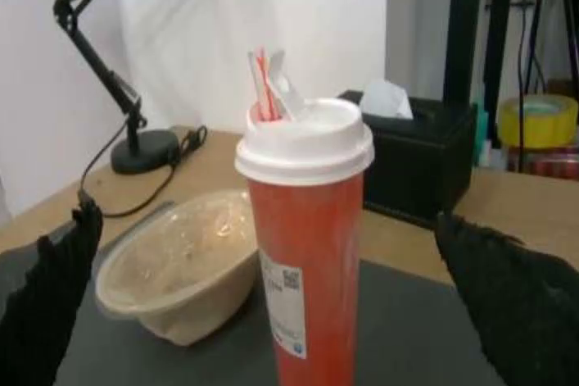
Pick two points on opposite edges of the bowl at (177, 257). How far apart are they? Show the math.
True size ~ 13.7 cm
Opposite edges: (152, 216), (221, 326)
Apparent size = sqrt((221 - 152)**2 + (326 - 216)**2) = 130 px
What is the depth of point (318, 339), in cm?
27.4
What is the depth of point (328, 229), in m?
0.241
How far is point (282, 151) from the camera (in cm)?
23.5
